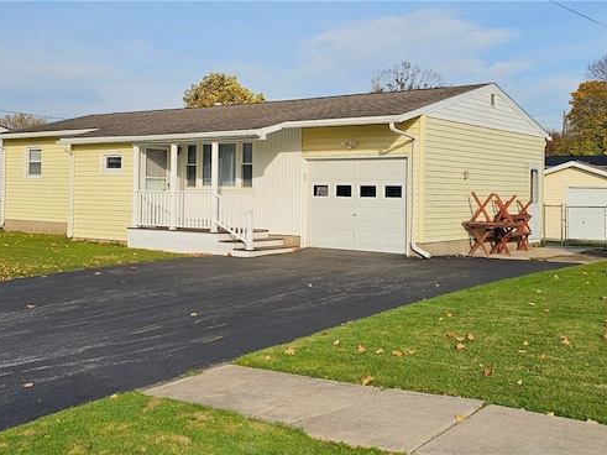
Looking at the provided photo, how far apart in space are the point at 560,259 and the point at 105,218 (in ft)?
42.9

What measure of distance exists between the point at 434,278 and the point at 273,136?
25.6ft

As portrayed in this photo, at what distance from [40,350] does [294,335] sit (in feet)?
9.26

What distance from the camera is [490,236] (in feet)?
61.1

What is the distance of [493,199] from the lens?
1889 cm

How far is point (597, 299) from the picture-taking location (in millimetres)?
9576

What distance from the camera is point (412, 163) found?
1628cm

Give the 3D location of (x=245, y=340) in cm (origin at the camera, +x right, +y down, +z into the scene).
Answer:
(-67, 130, 780)

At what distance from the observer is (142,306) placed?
33.3 feet

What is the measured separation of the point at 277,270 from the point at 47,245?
8233 mm

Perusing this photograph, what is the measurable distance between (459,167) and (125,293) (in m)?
9.76

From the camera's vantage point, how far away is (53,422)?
4842 mm

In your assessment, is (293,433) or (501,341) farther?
(501,341)

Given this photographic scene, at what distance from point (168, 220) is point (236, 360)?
42.1 feet

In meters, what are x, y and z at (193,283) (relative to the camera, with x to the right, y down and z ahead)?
(-1.99, 1.02, 12.31)

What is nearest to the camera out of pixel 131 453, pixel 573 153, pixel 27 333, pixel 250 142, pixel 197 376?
pixel 131 453

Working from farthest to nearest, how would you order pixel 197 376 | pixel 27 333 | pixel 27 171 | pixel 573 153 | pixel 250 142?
pixel 573 153 > pixel 27 171 > pixel 250 142 > pixel 27 333 > pixel 197 376

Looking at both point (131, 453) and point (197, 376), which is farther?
point (197, 376)

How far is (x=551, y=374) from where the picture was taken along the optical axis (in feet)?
19.4

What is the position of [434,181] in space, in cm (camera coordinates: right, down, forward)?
(322, -114, 1662)

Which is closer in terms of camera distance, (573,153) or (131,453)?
(131,453)

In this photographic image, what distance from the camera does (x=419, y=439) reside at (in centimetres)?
441

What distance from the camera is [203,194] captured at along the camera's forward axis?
18.8 metres
